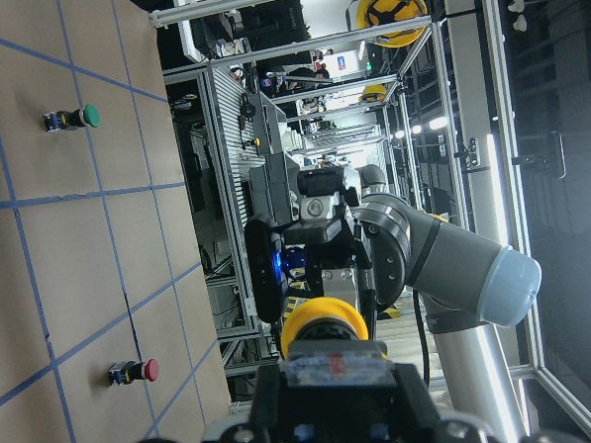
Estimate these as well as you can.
(1) Any cap in view?
Solution: Yes.
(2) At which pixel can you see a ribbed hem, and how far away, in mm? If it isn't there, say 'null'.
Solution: null
